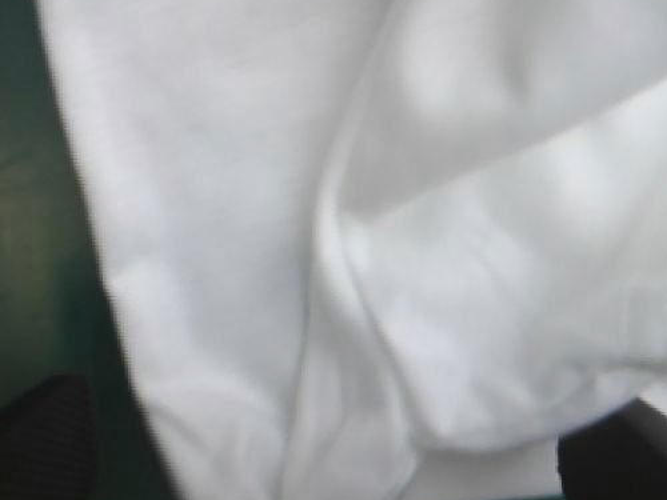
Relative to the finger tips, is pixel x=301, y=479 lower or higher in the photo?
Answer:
Lower.
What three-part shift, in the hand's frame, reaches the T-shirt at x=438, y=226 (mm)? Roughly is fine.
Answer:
Right by 18 mm, up by 35 mm, forward by 8 mm.
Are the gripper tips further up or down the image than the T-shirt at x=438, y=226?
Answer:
Down.
